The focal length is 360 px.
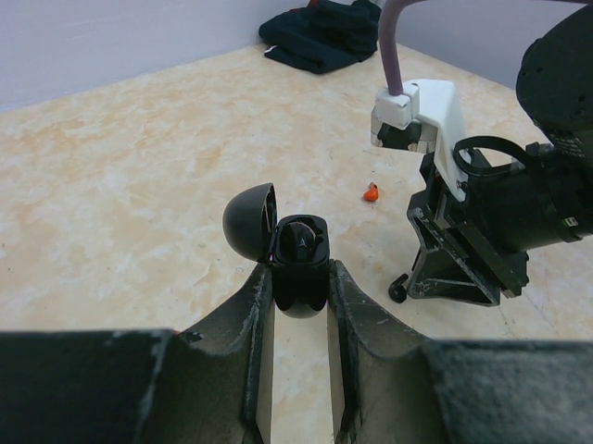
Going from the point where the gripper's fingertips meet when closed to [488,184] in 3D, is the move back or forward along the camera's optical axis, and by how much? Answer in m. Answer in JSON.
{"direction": "forward", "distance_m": 0.079}

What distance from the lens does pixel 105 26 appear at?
509 millimetres

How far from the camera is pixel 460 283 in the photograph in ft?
0.89

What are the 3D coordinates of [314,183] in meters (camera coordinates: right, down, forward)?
(0.015, -0.045, 0.422)

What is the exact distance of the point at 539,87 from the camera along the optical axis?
0.492 feet

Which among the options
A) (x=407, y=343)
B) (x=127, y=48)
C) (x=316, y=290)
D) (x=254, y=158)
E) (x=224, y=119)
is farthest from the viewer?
(x=127, y=48)

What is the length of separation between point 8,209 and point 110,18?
12.40 inches

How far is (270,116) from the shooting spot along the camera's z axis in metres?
0.52

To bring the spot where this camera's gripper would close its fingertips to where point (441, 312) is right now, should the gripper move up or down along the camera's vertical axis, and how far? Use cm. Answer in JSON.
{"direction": "down", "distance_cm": 5.9}

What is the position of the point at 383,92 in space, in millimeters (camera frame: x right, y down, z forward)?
(45, -72, 199)

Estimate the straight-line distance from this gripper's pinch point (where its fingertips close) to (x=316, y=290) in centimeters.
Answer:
2.4

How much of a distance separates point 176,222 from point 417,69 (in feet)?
1.79

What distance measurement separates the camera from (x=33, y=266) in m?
0.31

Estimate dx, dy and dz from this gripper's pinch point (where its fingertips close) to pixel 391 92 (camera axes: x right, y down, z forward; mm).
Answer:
(46, -87, 40)

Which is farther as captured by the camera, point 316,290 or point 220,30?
point 220,30

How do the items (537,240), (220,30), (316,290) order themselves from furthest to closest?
(220,30), (537,240), (316,290)

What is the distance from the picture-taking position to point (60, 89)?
1.685 feet

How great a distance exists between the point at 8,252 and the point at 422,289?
368 mm

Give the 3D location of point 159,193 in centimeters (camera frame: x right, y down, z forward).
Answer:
(-15.3, -3.1, 39.1)

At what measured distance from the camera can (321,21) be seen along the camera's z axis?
24.70 inches

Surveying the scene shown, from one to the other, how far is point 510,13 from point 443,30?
0.436 feet

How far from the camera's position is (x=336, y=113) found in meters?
0.54

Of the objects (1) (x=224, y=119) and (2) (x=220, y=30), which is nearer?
(1) (x=224, y=119)

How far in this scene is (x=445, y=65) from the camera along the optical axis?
0.71 meters

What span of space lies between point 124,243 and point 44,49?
13.10 inches

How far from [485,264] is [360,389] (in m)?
0.21

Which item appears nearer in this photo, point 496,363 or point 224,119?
point 496,363
